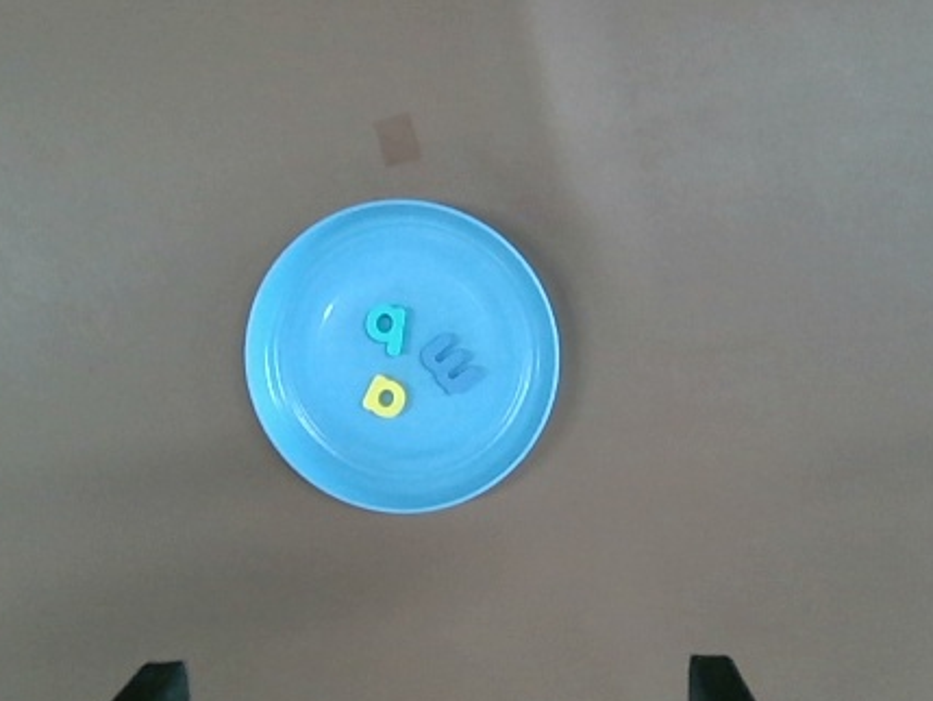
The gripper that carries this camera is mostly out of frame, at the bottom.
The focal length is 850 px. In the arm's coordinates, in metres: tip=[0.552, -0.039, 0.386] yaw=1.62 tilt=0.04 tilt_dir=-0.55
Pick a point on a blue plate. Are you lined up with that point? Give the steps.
Blue plate: at (405, 355)
Going straight down, the gripper lands at: (493, 381)
Error right in the image ≈ -0.056 m
Error up in the image ≈ 0.017 m
Image right, in the arm's axes = (cos(yaw), sin(yaw)) = (cos(1.62), sin(1.62)) = (-0.049, 0.999)
Image up, in the arm's axes = (-sin(yaw), cos(yaw)) = (-0.999, -0.049)
Move = error right × image right + error up × image up = -0.056 × (-0.049, 0.999) + 0.017 × (-0.999, -0.049) = (-0.014, -0.057) m
New position = tip + move = (0.552, -0.039) + (-0.014, -0.057) = (0.538, -0.096) m
Length of the move = √((-0.014)² + (-0.057)²) = 0.059 m
Lined up (within 0.02 m)? 0.059 ≥ 0.02, so no
